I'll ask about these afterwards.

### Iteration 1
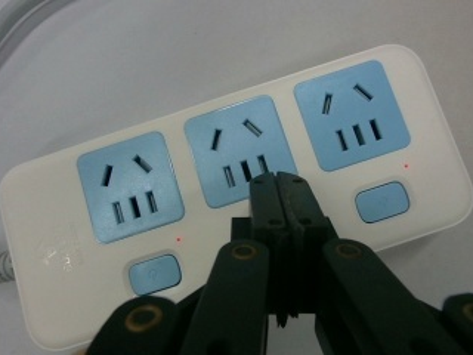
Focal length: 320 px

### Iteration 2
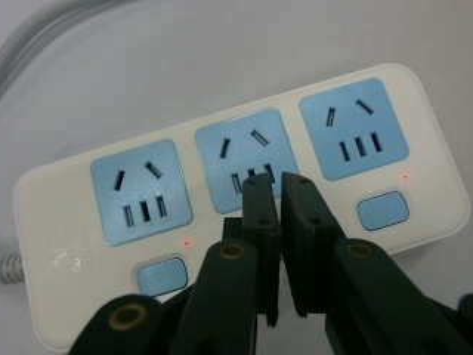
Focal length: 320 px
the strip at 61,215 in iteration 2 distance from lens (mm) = 123
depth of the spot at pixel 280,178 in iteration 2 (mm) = 119
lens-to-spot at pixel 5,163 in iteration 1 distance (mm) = 154
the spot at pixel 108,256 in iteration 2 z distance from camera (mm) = 119
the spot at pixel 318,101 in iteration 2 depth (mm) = 122
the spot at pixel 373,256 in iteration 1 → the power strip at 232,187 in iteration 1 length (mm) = 59
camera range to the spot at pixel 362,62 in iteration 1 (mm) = 115
